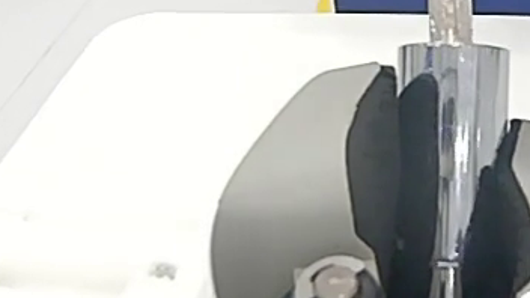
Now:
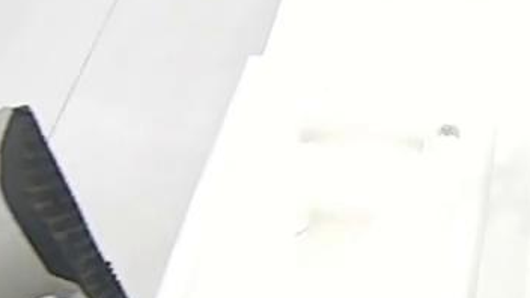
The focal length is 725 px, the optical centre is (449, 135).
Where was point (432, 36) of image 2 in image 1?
[197, 166]
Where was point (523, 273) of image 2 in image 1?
out of view
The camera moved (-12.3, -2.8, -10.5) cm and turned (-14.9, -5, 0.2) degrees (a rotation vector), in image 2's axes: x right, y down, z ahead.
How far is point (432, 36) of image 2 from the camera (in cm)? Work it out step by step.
In image 1: (197, 166)
Lens distortion: small
Without the rotation = (197, 166) rotated by (14.9, 5, -0.2) degrees = (261, -23)
Parallax in x = 261 − 432 = -171 px
Pixels from centre = 261 − 449 = -188 px
Depth = (focal length × move right − pixels from centre × move ahead) ÷ parallax = (725 × (-12.3) − (-188) × (-10.5)) ÷ (-171) = (-8917.5 − 1974) ÷ (-171) = -10891.5 ÷ (-171) = 63.7 cm
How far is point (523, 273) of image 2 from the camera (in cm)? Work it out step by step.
In image 1: out of view, so can't triangulate
Estimated depth ≈ 49.7 cm
